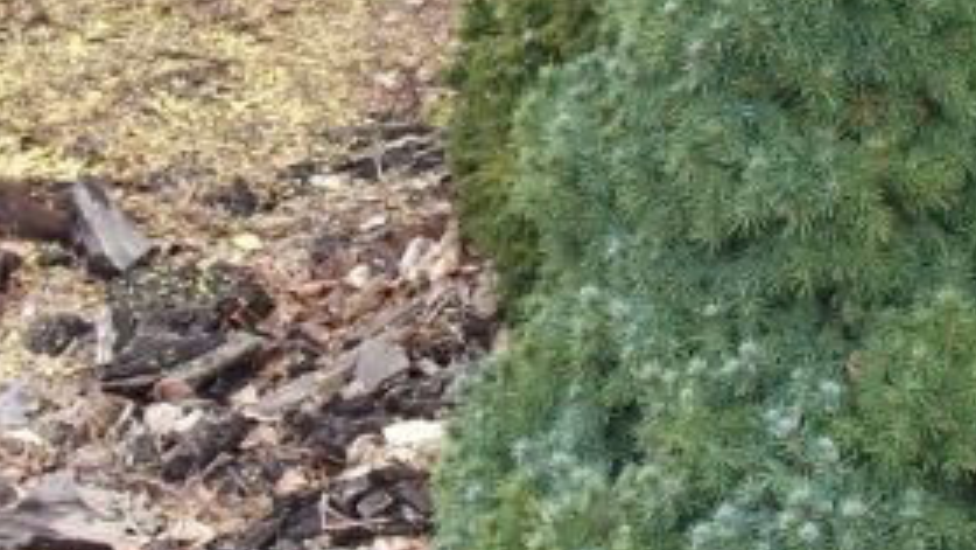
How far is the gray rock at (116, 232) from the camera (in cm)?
407.6
